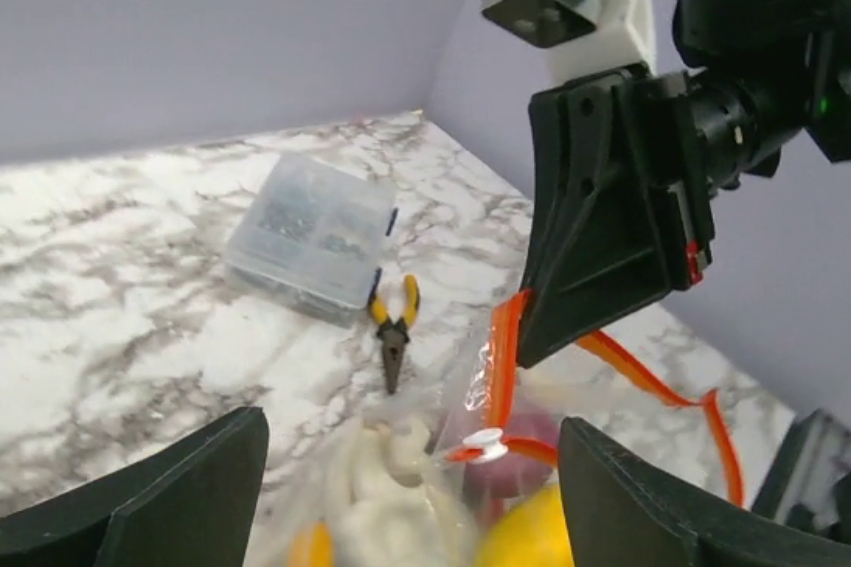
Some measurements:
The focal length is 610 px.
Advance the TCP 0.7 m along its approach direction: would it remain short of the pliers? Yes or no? No.
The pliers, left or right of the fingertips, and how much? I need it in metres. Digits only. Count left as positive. 0.032
